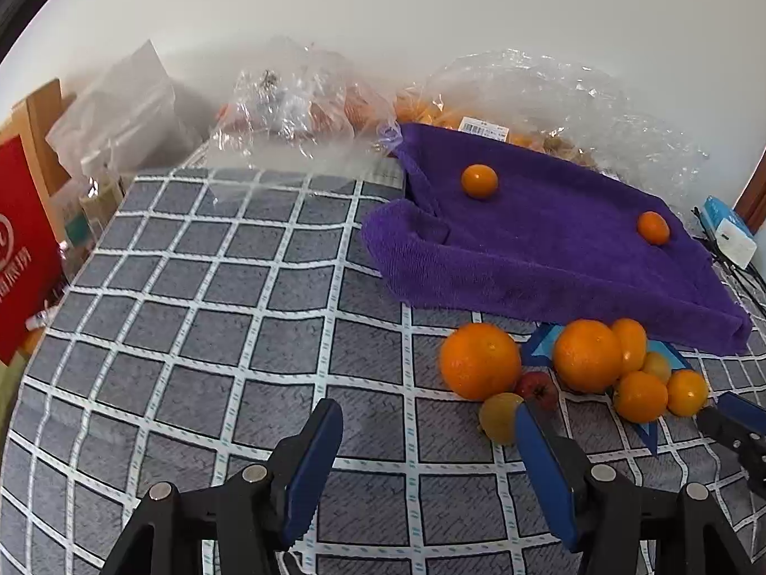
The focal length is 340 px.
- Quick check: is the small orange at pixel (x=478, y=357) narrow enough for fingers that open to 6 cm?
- Yes.
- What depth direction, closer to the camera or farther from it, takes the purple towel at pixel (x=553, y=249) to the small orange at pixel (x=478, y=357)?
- Closer.
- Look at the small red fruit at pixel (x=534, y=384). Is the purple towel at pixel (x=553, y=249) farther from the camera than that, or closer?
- Farther.
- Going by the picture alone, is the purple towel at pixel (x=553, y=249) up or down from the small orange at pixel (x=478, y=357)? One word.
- Up.
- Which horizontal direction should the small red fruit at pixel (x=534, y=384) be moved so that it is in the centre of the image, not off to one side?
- Left.
